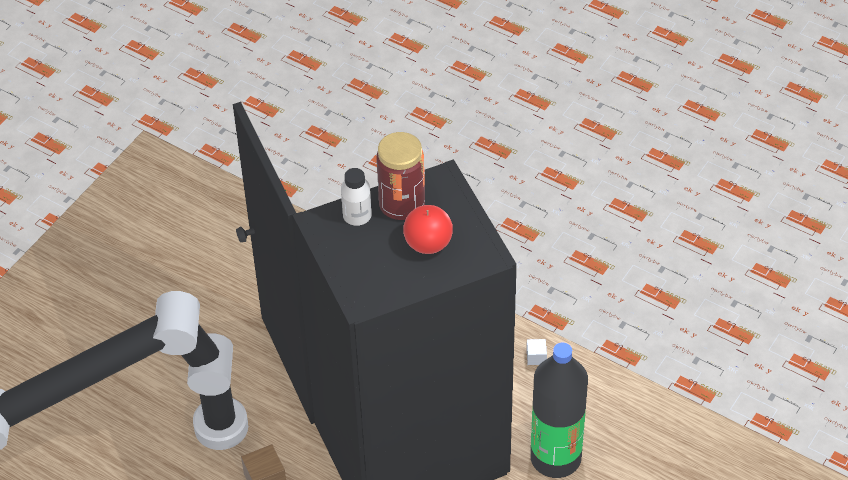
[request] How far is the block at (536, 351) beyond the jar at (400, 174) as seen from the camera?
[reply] 59 cm
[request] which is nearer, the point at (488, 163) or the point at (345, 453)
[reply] The point at (345, 453)
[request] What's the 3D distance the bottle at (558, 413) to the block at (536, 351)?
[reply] 29 cm
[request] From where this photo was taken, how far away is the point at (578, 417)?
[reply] 323 cm
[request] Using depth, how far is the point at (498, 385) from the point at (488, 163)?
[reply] 184 cm
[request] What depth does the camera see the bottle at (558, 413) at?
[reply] 320 cm
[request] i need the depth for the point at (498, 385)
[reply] 314 cm
